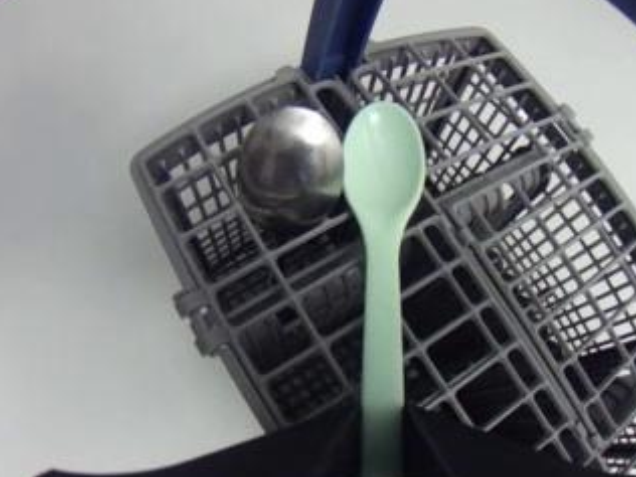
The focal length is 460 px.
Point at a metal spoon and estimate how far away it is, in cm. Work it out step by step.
Pixel: (290, 157)
Edge pixels: (238, 167), (343, 167)
Apparent size = 343 - 238 = 105 px
Actual size ≈ 2.6 cm
Distance = focal length * actual size / apparent size = 460 * 2.6 / 105 = 11.4 cm
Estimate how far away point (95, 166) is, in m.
0.23
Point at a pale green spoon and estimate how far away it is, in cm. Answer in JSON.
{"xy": [379, 178], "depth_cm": 12.1}
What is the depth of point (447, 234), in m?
0.13
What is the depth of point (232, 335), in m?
0.11
